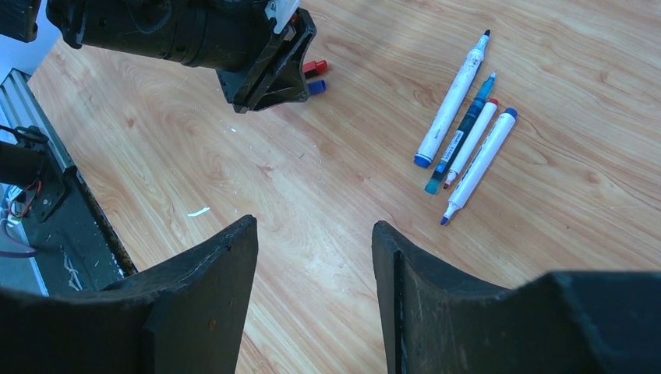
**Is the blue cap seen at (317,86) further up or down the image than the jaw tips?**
Up.

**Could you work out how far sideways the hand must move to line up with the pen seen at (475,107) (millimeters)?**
Right by 134 mm.

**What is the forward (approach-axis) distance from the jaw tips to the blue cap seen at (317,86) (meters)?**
0.231 m.

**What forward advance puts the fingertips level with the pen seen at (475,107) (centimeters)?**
15.5 cm.

